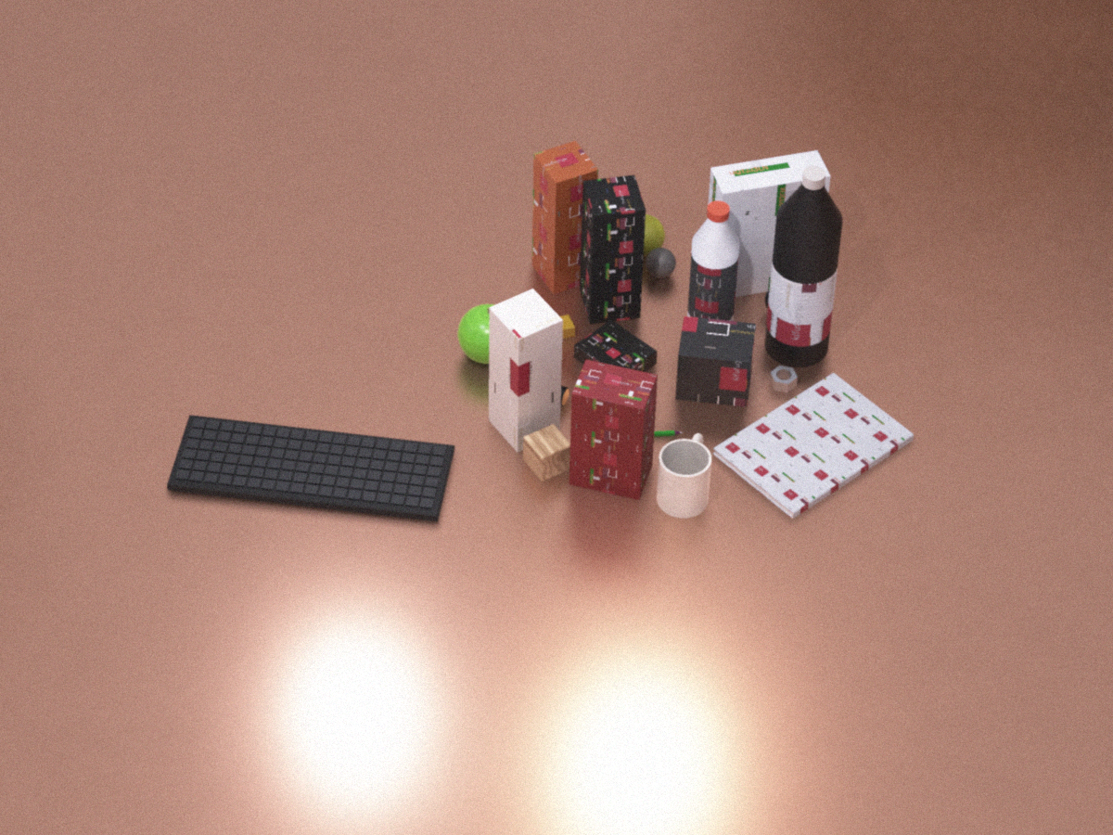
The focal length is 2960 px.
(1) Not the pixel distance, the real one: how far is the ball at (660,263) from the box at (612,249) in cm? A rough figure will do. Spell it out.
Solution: Fifteen centimetres
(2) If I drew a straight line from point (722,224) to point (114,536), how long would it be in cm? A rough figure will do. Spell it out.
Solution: Ninety-one centimetres
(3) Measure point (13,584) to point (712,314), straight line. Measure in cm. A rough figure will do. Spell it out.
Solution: One hundred two centimetres
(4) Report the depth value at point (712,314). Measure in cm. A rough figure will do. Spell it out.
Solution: Four hundred seven centimetres
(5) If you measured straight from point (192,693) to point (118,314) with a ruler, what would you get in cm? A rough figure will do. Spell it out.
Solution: Sixty-nine centimetres
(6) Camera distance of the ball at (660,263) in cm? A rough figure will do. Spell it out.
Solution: Four hundred fourteen centimetres
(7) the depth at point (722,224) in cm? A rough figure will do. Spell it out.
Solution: Three hundred ninety-eight centimetres
